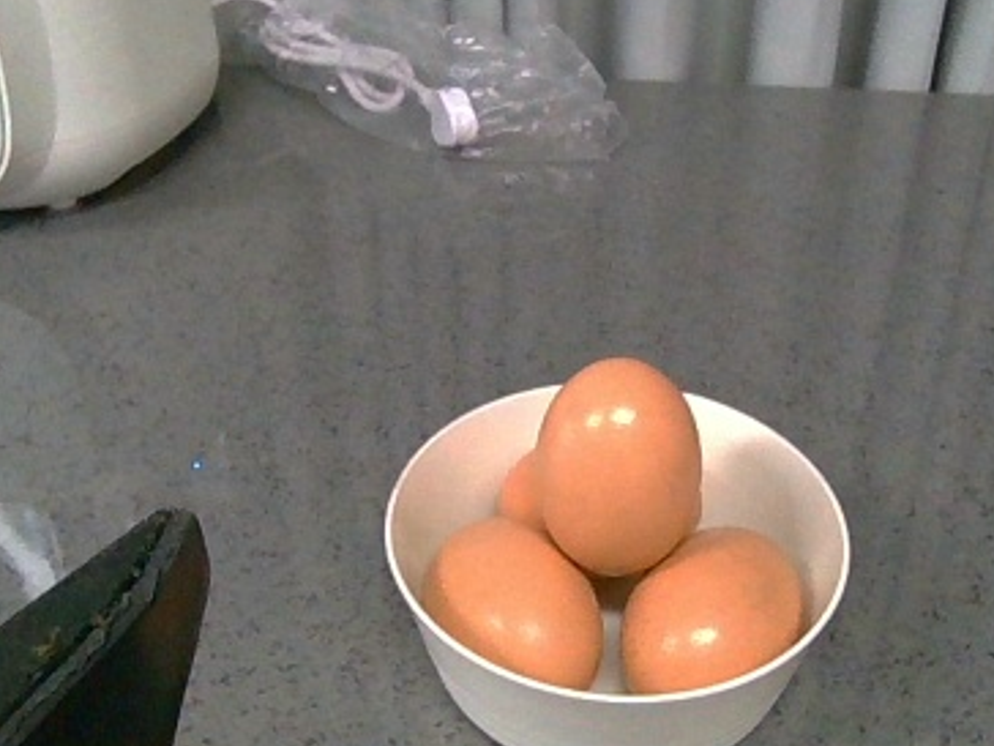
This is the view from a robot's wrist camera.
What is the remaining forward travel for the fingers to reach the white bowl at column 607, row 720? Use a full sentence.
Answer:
The fingertips would draw level with the white bowl at column 607, row 720 after a forward move of 88 mm.
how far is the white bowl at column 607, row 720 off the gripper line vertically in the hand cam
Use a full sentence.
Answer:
In tool coordinates, the vertical delta from the gripper's pointing axis to the white bowl at column 607, row 720 is 131 mm down.
